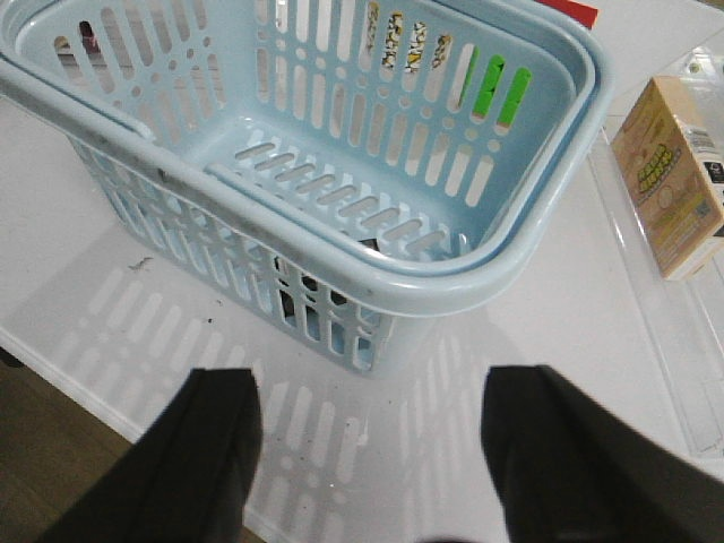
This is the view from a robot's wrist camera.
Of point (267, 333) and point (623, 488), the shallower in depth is point (623, 488).
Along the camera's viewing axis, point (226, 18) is 0.437 metres out.
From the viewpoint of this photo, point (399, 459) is 0.368 metres away.
